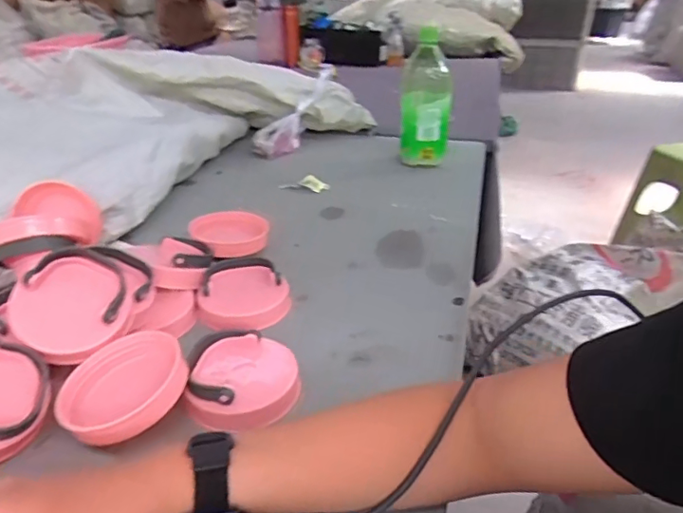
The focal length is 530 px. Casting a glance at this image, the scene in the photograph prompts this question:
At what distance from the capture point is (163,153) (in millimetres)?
745

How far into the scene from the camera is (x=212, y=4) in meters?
2.158

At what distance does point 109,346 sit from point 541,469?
0.334m

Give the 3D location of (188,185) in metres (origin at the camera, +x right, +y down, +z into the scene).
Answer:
(-0.250, -0.115, 0.863)

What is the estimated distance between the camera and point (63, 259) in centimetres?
45.6

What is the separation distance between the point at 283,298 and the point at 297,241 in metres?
0.142

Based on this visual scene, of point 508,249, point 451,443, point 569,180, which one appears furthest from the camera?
point 569,180

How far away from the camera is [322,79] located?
984 millimetres

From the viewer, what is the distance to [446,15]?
5.847 ft

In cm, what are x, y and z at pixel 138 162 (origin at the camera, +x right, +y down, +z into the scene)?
(-27.6, -12.7, 71.5)

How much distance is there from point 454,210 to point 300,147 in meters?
0.357

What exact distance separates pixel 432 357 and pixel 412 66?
52.1cm

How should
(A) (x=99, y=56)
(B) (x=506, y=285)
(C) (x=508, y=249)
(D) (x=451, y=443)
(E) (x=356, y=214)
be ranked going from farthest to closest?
(C) (x=508, y=249), (B) (x=506, y=285), (A) (x=99, y=56), (E) (x=356, y=214), (D) (x=451, y=443)

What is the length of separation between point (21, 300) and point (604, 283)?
1.281m

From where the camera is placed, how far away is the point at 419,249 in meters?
0.659

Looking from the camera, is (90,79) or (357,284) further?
(90,79)

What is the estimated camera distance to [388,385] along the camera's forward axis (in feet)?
1.540

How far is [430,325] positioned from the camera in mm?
536

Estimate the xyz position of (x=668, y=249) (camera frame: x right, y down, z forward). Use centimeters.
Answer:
(77.4, -1.7, 127.4)

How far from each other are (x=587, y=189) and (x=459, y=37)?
1.130 metres

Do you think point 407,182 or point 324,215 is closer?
point 324,215

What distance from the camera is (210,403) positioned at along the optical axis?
41.6 cm

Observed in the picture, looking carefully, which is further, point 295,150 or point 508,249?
point 508,249
